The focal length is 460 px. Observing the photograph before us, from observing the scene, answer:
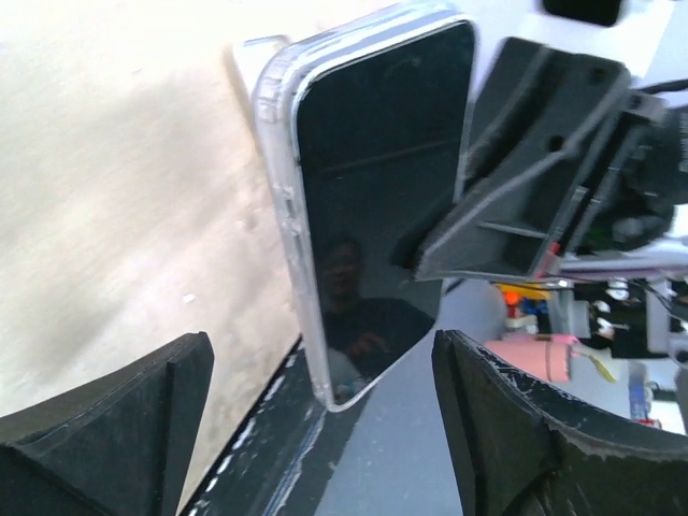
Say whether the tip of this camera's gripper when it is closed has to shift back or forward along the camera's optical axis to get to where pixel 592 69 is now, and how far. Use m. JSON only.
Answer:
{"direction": "forward", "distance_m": 0.041}

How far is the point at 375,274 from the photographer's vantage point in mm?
164

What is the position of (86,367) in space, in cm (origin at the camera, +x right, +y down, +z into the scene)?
(-13.3, 5.6, 23.7)

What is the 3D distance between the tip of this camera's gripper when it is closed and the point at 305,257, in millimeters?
29

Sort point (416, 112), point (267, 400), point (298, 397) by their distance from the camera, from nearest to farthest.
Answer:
point (416, 112)
point (267, 400)
point (298, 397)

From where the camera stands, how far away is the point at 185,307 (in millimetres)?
291

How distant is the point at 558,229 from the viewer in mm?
211

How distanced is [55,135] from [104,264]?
0.07 m

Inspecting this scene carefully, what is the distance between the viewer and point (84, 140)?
24.2cm

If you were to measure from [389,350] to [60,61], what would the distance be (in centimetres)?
21.9

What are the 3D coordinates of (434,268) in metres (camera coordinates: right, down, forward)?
(0.035, 0.004, 0.176)

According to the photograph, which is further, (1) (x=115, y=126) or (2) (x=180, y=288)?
(2) (x=180, y=288)

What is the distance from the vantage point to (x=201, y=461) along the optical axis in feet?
0.96

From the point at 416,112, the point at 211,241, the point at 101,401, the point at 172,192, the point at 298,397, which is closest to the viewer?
the point at 101,401

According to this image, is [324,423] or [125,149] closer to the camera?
[125,149]

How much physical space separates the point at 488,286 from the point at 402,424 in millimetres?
414

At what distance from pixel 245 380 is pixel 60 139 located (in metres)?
0.19

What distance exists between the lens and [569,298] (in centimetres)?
139.6

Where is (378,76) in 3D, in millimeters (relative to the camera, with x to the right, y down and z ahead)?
(9, -46, 117)

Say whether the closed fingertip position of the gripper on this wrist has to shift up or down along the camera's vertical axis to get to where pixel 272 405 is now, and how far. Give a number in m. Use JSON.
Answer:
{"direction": "down", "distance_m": 0.086}

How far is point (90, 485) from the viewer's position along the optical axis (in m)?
0.08

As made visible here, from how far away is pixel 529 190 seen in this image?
0.20 metres

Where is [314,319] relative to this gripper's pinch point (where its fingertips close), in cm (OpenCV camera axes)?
(-0.3, -0.6, 0.7)

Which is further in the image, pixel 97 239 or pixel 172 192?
pixel 172 192

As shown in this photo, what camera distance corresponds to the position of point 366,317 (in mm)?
173

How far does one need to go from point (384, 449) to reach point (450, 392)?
389 mm

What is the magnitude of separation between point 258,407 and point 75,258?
0.17 meters
